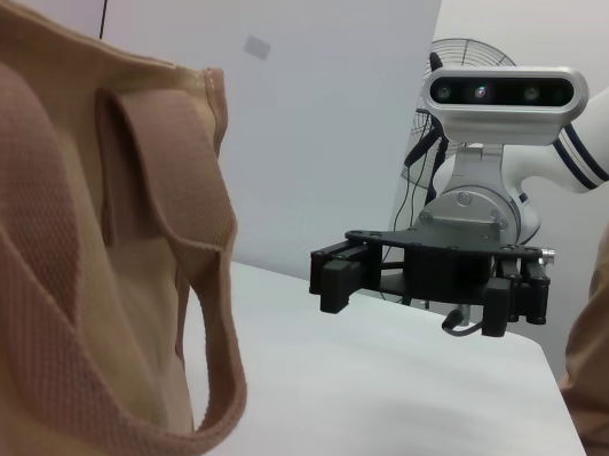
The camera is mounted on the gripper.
1. Length of the straight line joining pixel <314, 391> and pixel <385, 25>? Report lengths in mm.
464 mm.
2. Give me the range from the camera to pixel <543, 47>. Report lengths in mm.
2325 mm.
3. How far away does pixel <150, 26> sit from the point where this was shot? Report lengths in mm.
855 mm.
4. I'd like to know which is nearer the camera: pixel <410, 401> or pixel <287, 167>.
Pixel <410, 401>.
5. Pixel <385, 25> or pixel <314, 391>: which one is farther away from the camera?
Pixel <385, 25>.
6. Estimate the camera's range to pixel <492, 46>. Report lengths in mm.
2354 mm.
7. Measure pixel <287, 167> to pixel <492, 46>, straight line. Report lengths in mm.
1724 mm.
8. Pixel <410, 401> is how far from pixel <543, 47>? Report lengths in mm.
2057 mm.
